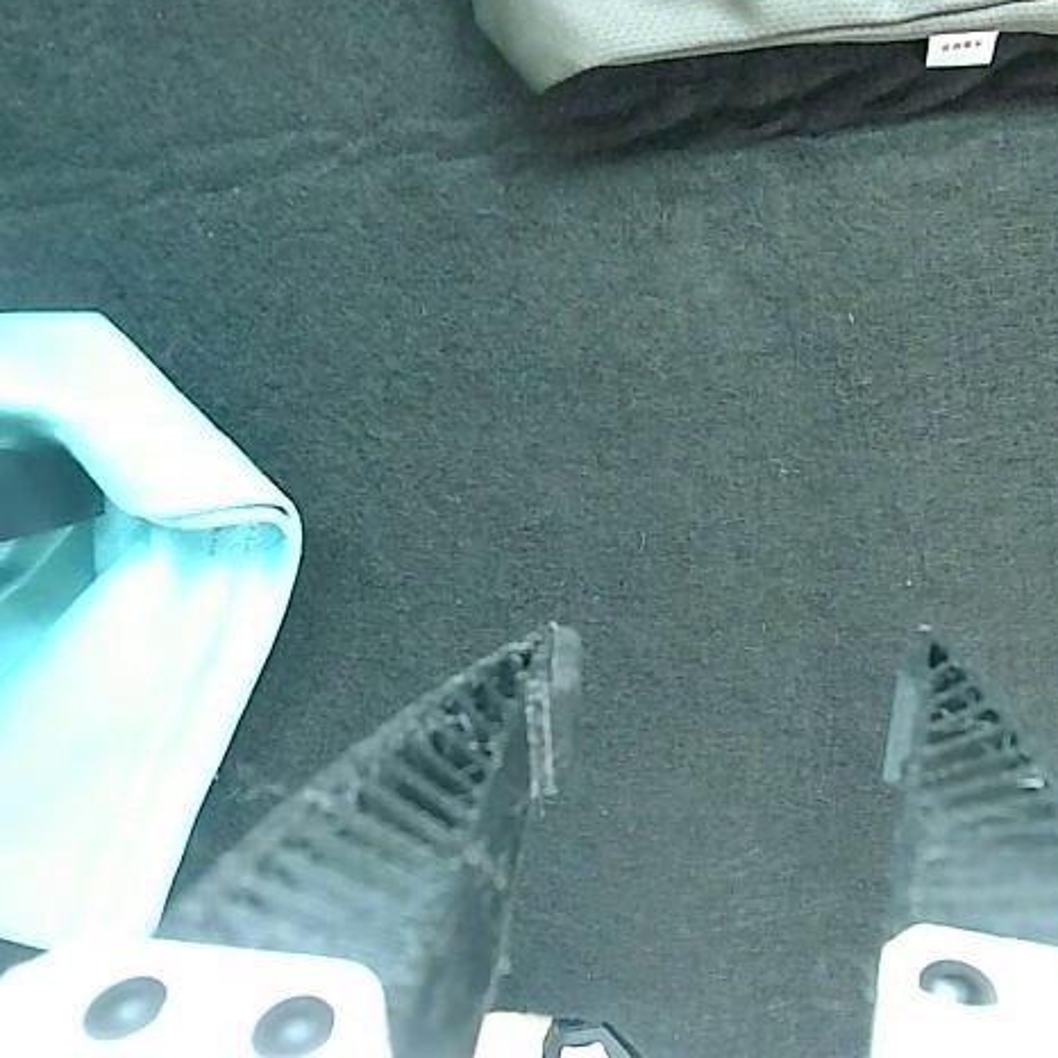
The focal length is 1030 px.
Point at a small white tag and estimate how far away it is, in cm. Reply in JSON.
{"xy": [952, 48], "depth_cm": 21.3}
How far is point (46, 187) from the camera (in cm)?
23.0
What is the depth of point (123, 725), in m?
0.209
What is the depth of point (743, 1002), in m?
0.259
